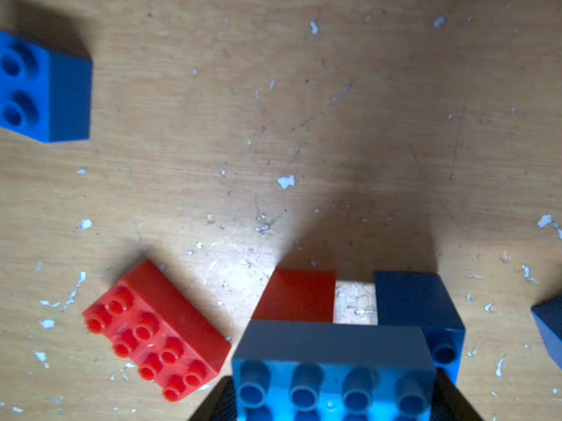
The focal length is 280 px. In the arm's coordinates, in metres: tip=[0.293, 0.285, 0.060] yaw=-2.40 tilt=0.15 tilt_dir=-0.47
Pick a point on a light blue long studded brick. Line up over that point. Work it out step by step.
Light blue long studded brick: pixel (332, 383)
Spot straight below the gripper: (323, 389)
Gap right in the picture ≈ 0.004 m
Gap up in the picture ≈ 0.014 m
Picture right, in the arm's axes = (cos(yaw), sin(yaw)) = (cos(-2.40), sin(-2.40)) = (-0.737, -0.675)
Picture up, in the arm's axes = (-sin(yaw), cos(yaw)) = (0.675, -0.737)
Move = gap right × picture right + gap up × picture up = 0.004 × (-0.737, -0.675) + 0.014 × (0.675, -0.737) = (0.007, -0.013) m
Goal = tip + move = (0.293, 0.285) + (0.007, -0.013) = (0.300, 0.272) m
Length of the move = √(0.007² + (-0.013)²) = 0.015 m
Lined up before moving (within 0.02 m)? 0.015 < 0.02, so yes
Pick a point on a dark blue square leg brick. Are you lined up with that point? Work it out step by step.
Dark blue square leg brick: pixel (413, 301)
Spot straight below the gripper: (323, 389)
Gap right in the picture ≈ 0.035 m
Gap up in the picture ≈ 0.016 m
Picture right, in the arm's axes = (cos(yaw), sin(yaw)) = (cos(-2.40), sin(-2.40)) = (-0.737, -0.675)
Picture up, in the arm's axes = (-sin(yaw), cos(yaw)) = (0.675, -0.737)
Move = gap right × picture right + gap up × picture up = 0.035 × (-0.737, -0.675) + 0.016 × (0.675, -0.737) = (-0.015, -0.035) m
Goal = tip + move = (0.293, 0.285) + (-0.015, -0.035) = (0.278, 0.250) m
Length of the move = √((-0.015)² + (-0.035)²) = 0.038 m
Lined up (within 0.02 m)? 0.038 ≥ 0.02, so no
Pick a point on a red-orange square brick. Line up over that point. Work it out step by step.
Red-orange square brick: pixel (156, 330)
Spot straight below the gripper: (323, 389)
Gap right in the picture ≈ -0.080 m
Gap up in the picture ≈ -0.007 m (measured parallel to the ground, though from here the point appears above the landing spot)
Picture right, in the arm's axes = (cos(yaw), sin(yaw)) = (cos(-2.40), sin(-2.40)) = (-0.737, -0.675)
Picture up, in the arm's axes = (-sin(yaw), cos(yaw)) = (0.675, -0.737)
Move = gap right × picture right + gap up × picture up = -0.080 × (-0.737, -0.675) + (-0.007) × (0.675, -0.737) = (0.054, 0.059) m
Goal = tip + move = (0.293, 0.285) + (0.054, 0.059) = (0.347, 0.344) m
Length of the move = √(0.054² + 0.059²) = 0.080 m
Lined up before moving (within 0.02 m)? 0.080 ≥ 0.02, so no
